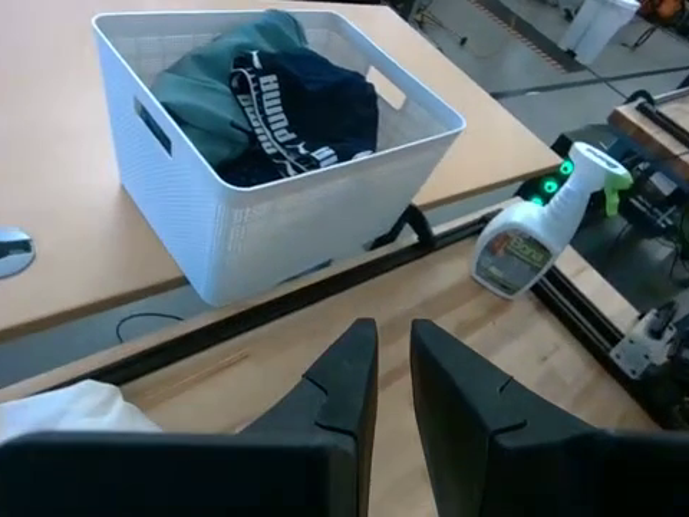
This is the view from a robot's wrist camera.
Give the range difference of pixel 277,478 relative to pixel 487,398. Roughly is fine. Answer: approximately -3 cm
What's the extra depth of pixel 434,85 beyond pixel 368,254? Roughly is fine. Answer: approximately 48 cm
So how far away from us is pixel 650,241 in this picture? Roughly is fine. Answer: approximately 246 cm
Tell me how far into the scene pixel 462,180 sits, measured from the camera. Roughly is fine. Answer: approximately 94 cm
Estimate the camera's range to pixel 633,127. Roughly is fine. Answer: approximately 155 cm
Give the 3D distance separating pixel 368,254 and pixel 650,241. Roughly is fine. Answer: approximately 239 cm
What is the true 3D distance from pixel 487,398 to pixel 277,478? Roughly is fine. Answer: approximately 4 cm
